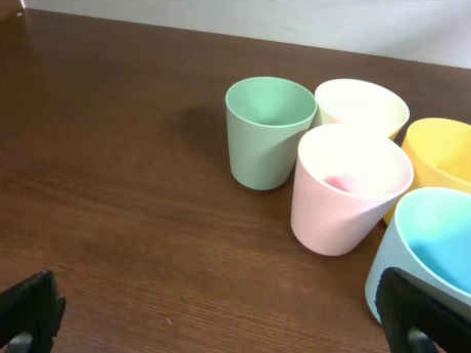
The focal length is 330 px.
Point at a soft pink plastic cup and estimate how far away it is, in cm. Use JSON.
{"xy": [355, 173], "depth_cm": 27.0}
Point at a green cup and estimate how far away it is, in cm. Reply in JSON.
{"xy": [270, 102], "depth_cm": 31.1}
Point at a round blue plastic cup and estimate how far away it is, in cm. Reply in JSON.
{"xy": [457, 241], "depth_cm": 22.0}
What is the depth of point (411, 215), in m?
0.214
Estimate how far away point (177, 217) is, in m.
0.290
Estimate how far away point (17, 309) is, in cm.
7.5
